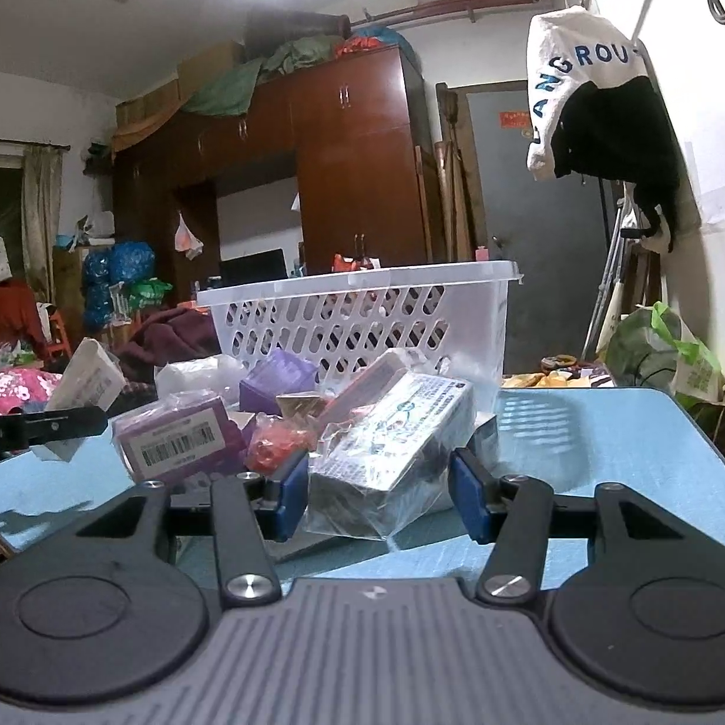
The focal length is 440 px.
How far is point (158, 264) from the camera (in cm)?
316.4
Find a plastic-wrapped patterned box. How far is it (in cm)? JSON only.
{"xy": [392, 455], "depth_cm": 12.7}
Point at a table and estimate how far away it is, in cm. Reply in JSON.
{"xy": [621, 466], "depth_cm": 24.2}
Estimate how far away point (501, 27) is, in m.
2.465
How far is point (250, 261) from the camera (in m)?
3.184
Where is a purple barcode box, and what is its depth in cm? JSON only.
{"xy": [178, 440], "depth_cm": 19.2}
